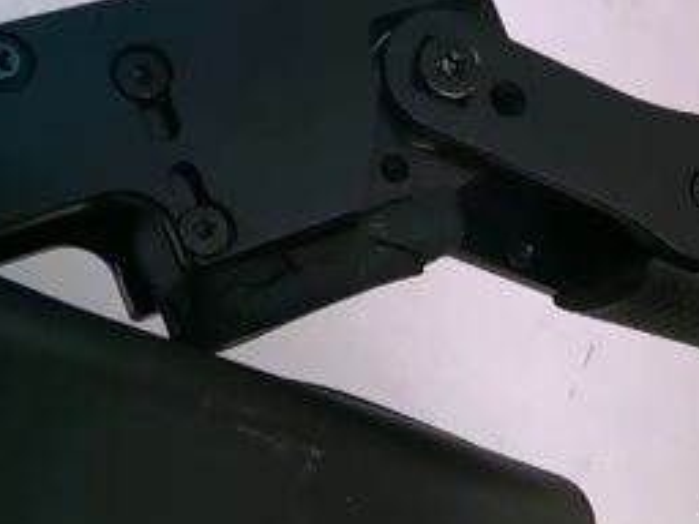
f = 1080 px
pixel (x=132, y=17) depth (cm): 7.9
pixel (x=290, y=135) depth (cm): 8.1
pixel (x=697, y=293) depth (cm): 9.3
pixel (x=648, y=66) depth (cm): 41.5
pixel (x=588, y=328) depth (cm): 35.4
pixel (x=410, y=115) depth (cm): 8.3
